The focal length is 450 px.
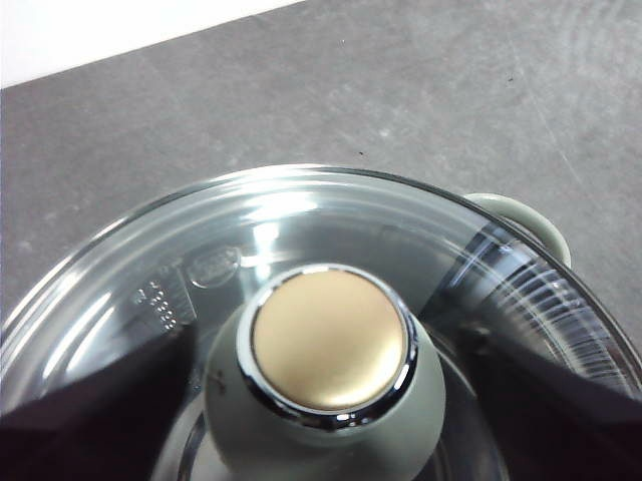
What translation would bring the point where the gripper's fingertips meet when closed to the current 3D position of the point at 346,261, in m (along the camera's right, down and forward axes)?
(0.009, -0.017, 0.092)

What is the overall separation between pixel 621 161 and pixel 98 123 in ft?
1.69

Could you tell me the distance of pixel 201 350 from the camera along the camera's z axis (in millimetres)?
214

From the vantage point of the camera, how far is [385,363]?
0.357 feet

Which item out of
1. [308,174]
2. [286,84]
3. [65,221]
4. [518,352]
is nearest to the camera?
[518,352]

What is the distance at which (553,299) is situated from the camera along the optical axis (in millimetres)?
196

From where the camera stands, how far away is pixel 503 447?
0.358 ft

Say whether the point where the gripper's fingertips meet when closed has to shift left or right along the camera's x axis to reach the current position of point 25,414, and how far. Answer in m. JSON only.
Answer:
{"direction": "left", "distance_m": 0.053}

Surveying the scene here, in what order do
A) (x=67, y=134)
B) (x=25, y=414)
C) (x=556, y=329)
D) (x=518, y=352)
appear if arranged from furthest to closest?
(x=67, y=134) → (x=556, y=329) → (x=518, y=352) → (x=25, y=414)

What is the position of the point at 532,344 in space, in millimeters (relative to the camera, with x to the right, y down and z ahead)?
(88, 45, 198)

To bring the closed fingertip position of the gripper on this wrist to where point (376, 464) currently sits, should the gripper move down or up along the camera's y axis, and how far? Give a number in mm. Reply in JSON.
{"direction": "down", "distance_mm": 30}

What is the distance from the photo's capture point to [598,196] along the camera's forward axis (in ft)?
1.36

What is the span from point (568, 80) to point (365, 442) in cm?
54.3

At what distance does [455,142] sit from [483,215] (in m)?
0.26

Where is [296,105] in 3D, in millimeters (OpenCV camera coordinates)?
(-34, -144, 482)

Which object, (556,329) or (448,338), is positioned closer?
(556,329)

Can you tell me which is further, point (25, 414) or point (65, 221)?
point (65, 221)

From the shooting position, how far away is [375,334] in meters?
0.11

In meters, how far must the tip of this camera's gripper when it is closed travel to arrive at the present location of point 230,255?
0.10

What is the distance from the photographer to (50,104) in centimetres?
47.4

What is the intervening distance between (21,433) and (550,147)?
19.03 inches

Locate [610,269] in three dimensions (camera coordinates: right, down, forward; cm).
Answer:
(22.6, 2.2, 36.7)

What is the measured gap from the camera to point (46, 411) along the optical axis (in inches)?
3.21

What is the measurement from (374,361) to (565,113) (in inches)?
18.83

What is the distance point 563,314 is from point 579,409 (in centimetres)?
12.3

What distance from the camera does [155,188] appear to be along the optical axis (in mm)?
402

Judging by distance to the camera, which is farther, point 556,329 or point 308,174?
point 308,174
